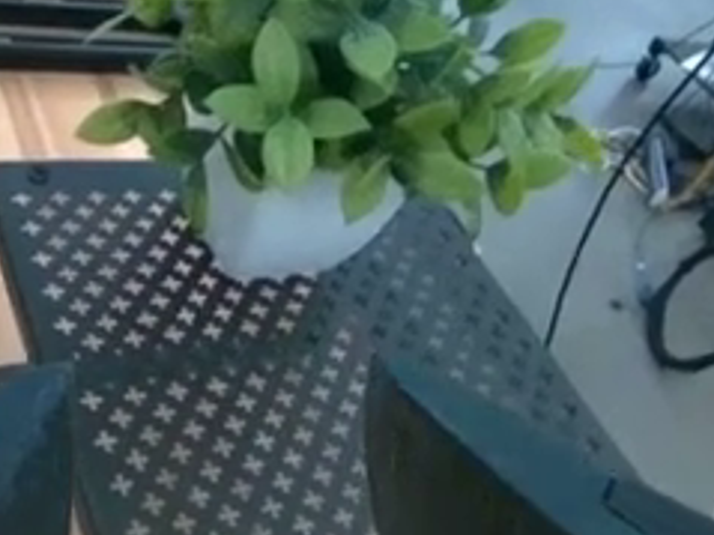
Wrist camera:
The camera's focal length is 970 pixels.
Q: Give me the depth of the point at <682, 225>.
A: 2.657 m.
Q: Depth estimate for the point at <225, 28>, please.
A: 0.302 m.
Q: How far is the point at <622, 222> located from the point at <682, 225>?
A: 0.189 m.
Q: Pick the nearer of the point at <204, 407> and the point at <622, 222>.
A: The point at <204, 407>.
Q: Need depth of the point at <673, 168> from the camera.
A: 2.752 m.
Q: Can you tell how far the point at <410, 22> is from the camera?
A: 0.296 m.
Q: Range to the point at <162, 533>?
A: 0.292 m.
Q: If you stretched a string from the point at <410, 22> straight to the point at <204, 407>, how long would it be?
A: 0.144 m.
